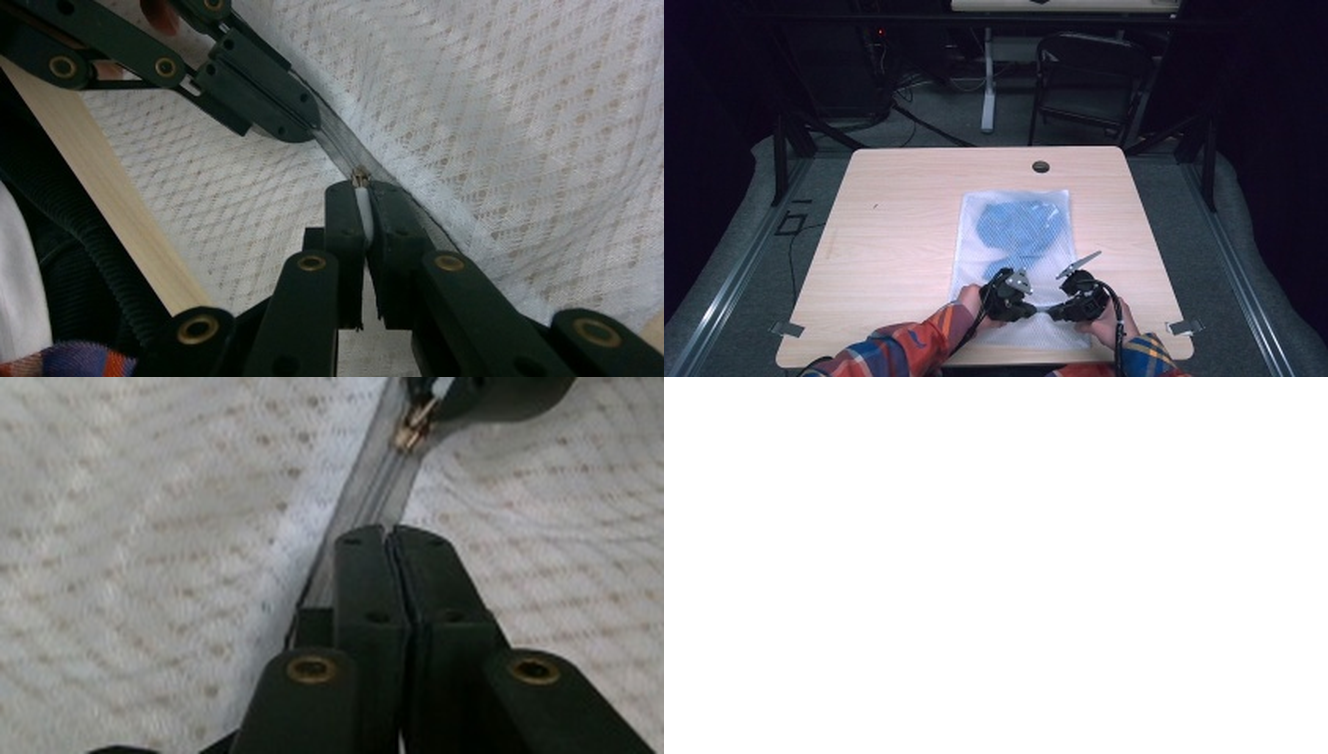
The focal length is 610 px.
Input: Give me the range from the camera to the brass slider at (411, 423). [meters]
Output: about 0.121 metres
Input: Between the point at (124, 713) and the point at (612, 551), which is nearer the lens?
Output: the point at (124, 713)
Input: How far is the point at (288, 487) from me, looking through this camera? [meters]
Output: about 0.119 metres
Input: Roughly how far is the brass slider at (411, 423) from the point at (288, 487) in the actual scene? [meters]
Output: about 0.028 metres
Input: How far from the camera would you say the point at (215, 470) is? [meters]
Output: about 0.118 metres
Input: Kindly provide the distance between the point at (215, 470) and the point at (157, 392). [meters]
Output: about 0.022 metres
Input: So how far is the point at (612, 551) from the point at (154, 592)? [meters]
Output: about 0.093 metres
